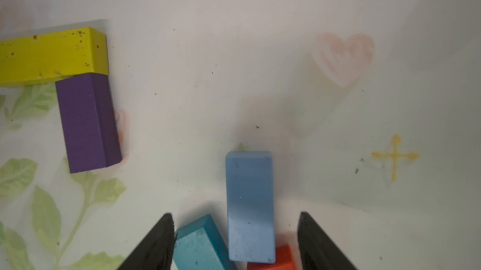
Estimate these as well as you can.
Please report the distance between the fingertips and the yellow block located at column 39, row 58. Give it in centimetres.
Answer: Around 16.5 centimetres to the yellow block located at column 39, row 58.
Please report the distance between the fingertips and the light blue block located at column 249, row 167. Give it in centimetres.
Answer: Around 3.1 centimetres to the light blue block located at column 249, row 167.
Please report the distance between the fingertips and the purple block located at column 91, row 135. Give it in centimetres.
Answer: Around 10.9 centimetres to the purple block located at column 91, row 135.
